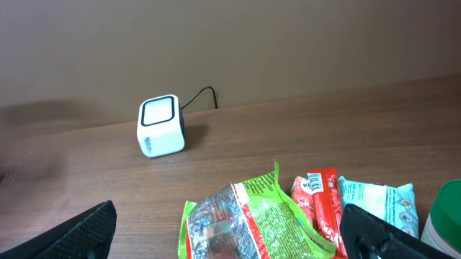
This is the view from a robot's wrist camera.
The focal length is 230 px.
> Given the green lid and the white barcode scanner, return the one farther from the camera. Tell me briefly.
It would be the white barcode scanner.
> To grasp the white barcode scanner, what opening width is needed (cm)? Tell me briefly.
I'd estimate 9.5 cm.
